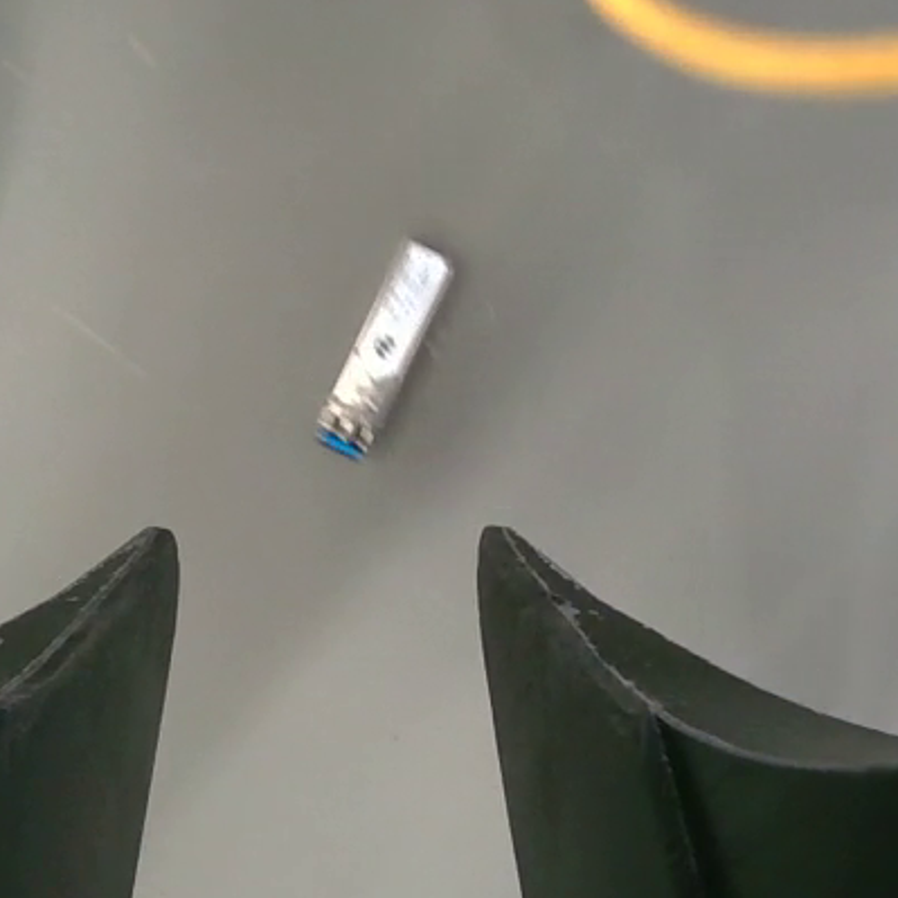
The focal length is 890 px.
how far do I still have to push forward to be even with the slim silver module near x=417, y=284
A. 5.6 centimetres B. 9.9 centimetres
B. 9.9 centimetres
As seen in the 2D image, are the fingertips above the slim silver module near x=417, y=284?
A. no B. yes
A. no
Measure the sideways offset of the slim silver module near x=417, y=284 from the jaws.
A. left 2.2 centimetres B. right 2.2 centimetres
B. right 2.2 centimetres
